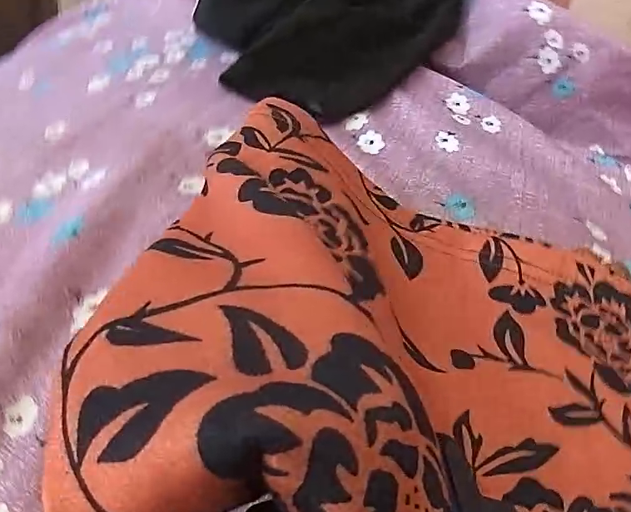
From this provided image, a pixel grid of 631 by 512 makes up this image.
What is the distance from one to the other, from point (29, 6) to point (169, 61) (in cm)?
66.9

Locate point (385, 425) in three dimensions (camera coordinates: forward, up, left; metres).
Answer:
(0.089, -0.031, -0.012)

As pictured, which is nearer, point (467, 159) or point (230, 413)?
point (230, 413)

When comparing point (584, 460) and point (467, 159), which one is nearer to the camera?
point (584, 460)

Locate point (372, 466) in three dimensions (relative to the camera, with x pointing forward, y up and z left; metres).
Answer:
(0.083, -0.036, -0.009)

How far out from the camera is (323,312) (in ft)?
0.350

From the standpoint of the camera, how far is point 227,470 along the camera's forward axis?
0.076 metres

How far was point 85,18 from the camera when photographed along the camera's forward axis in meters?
0.587

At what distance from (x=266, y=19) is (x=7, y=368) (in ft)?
1.207

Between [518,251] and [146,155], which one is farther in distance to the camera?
[146,155]

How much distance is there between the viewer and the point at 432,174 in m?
0.354

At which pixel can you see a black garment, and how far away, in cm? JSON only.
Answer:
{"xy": [342, 15], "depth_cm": 43.6}

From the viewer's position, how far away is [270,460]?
0.254 ft

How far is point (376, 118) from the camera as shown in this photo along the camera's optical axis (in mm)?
421

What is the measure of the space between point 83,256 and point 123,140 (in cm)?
13.5

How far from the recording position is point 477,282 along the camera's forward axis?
23.8cm

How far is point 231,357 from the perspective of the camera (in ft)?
0.296

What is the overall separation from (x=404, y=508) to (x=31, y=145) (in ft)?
1.268
